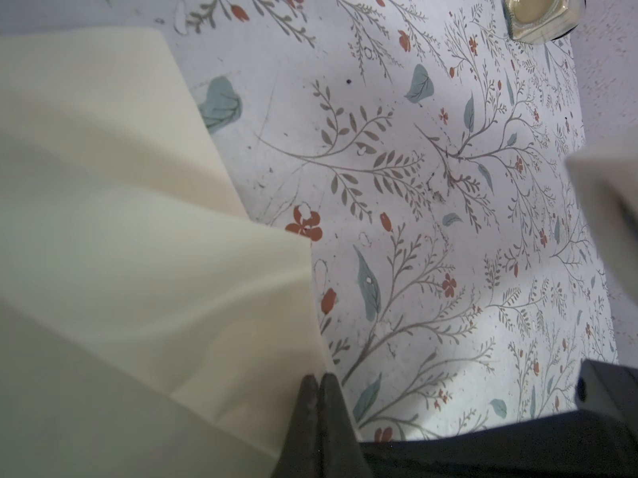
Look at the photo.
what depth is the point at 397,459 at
8.3 cm

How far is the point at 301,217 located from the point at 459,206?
12.5 cm

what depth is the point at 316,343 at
10.2 cm

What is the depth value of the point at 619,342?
44.4 cm

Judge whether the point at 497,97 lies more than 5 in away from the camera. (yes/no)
yes

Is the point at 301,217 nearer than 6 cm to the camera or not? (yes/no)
no

